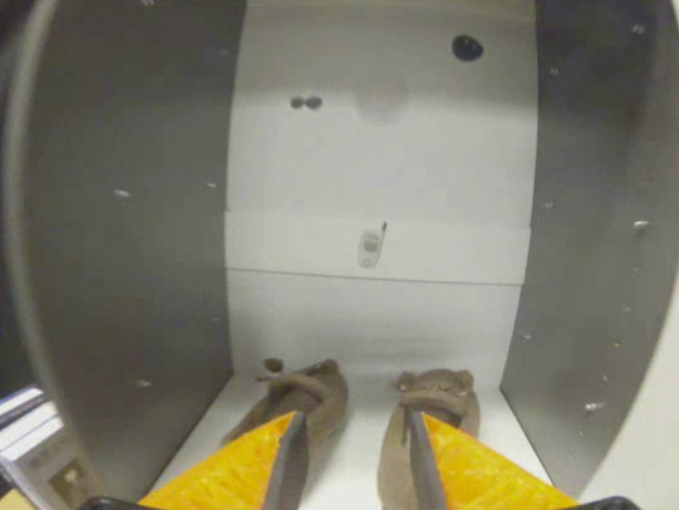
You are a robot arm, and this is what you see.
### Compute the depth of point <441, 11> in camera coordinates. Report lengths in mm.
386 mm

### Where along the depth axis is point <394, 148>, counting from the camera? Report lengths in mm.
421 mm

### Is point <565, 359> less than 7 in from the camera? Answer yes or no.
no

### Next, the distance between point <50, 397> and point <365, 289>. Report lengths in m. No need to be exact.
0.34 m

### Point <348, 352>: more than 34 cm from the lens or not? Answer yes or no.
yes

